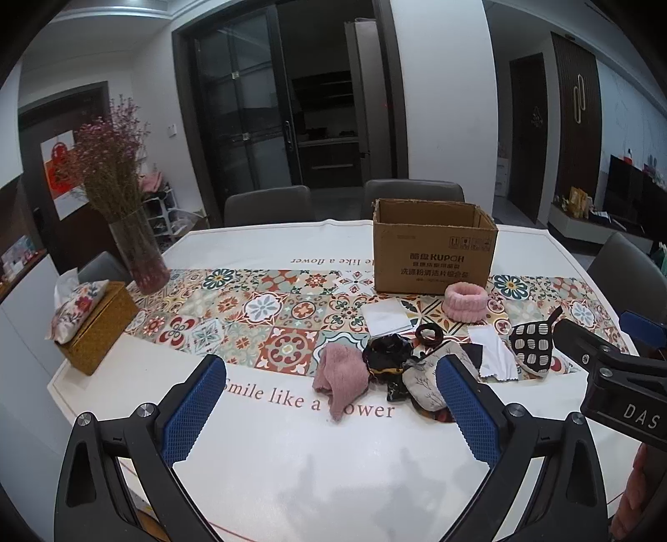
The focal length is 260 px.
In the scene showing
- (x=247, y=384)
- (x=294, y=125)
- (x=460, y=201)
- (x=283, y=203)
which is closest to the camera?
(x=247, y=384)

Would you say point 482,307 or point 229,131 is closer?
point 482,307

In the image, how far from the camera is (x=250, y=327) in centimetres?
47.1

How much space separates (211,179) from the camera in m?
1.77

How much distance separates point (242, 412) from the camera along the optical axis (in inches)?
12.84

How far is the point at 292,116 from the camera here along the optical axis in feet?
4.59

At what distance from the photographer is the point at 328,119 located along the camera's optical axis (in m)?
3.08

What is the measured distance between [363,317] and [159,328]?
1.503 ft

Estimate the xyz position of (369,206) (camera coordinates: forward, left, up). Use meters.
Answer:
(0.851, -0.136, 0.266)

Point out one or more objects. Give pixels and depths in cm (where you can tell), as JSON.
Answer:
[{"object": "black scrunchie", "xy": [388, 357], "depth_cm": 34.1}, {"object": "pink knit cloth", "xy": [338, 373], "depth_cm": 32.3}, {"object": "woven tissue box", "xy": [94, 323]}]

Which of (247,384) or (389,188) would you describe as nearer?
(247,384)

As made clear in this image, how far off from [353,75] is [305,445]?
6.174ft

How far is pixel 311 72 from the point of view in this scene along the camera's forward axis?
2587 mm

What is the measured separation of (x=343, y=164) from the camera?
3.19 meters

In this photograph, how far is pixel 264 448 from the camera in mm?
280

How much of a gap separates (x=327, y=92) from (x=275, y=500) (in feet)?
12.58

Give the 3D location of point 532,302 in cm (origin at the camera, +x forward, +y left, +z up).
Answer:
(41.7, -42.4, -4.0)

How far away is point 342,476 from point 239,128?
195.4 cm
